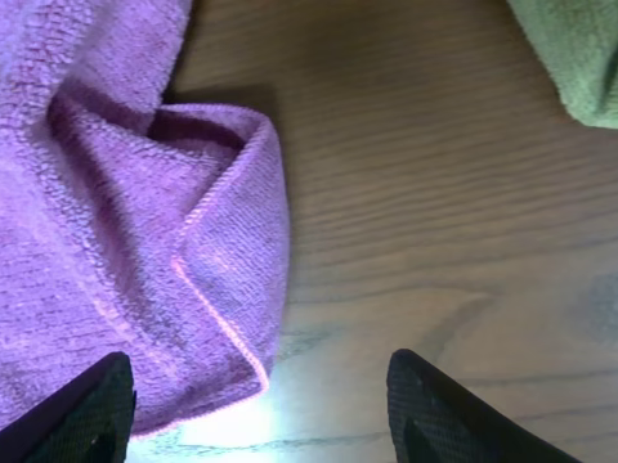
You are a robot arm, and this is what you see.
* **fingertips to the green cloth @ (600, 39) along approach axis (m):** 0.116
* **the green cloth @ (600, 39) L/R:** right
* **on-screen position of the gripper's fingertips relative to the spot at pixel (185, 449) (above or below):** above
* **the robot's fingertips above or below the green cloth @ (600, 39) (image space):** below
